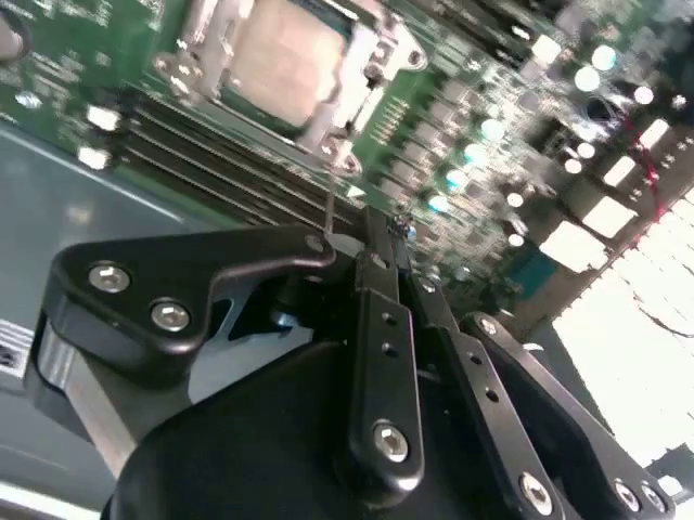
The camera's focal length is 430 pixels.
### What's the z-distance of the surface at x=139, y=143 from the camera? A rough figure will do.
I'd say 20 cm.

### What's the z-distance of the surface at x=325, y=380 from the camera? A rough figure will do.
I'd say 8 cm.

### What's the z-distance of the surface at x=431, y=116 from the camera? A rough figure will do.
I'd say 19 cm.

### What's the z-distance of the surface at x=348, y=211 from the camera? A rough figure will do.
I'd say 22 cm.

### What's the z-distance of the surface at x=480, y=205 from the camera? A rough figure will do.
I'd say 21 cm.

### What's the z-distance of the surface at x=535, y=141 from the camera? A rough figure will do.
I'd say 20 cm.

